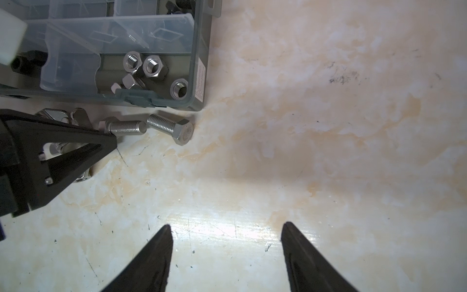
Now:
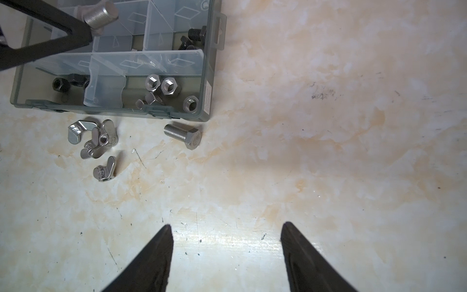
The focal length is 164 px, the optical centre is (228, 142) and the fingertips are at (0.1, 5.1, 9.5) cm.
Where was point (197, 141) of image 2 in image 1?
[188, 135]
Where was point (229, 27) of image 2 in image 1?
out of view
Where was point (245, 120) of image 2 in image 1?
[246, 109]
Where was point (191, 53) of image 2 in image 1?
[177, 19]
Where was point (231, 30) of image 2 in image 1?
out of view
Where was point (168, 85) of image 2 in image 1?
[152, 65]
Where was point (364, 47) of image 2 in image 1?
[398, 17]
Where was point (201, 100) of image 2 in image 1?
[191, 83]
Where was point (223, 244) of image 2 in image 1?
[220, 256]
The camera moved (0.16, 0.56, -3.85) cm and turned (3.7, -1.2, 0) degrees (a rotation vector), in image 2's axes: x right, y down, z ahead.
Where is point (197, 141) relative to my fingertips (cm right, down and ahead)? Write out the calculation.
In image 1: (188, 135)
Lens distortion: small
Corrected for the turn = (188, 135) rotated by (-3.7, 1.2, 0) degrees = (192, 146)
Disparity in x = 192 - 197 = -5 px, too small to triangulate
Estimated depth ≈ 22.3 cm
Right of the camera = (x - centre x) · depth / focal length = (197 - 228) · 22.3 / 164 = -4.2 cm
Down from the camera = (y - centre y) · depth / focal length = (141 - 142) · 22.3 / 164 = -0.1 cm
From the fingertips = (right, down, depth) - fingertips = (-4.2, -0.1, 22.3) - (0.1, 5.1, 9.5) = (-4.3, -5.2, 12.8) cm
Between the fingers? no
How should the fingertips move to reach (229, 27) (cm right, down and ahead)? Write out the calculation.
In image 1: out of view, so can't triangulate
Estimated depth ≈ 23.8 cm
Right of the camera ≈ 0.1 cm
Down from the camera ≈ -15.6 cm
From the fingertips = (right, down, depth) - fingertips = (0.1, -15.6, 23.8) - (0.1, 5.1, 9.5) = (0.0, -20.7, 14.3) cm
Between the fingers? no
